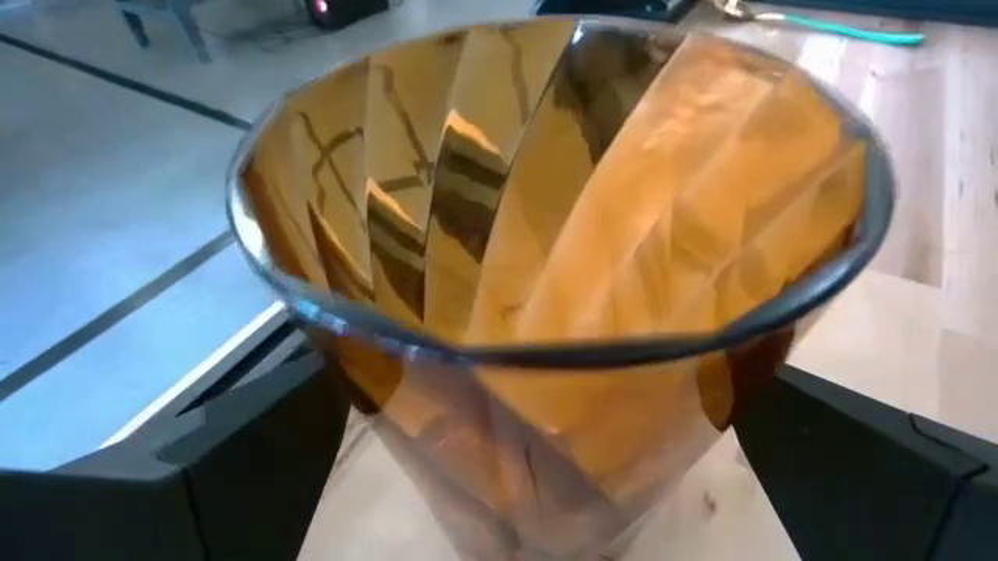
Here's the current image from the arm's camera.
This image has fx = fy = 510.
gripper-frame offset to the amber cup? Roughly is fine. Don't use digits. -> One centimetre to the right, then three centimetres up, then five centimetres forward.
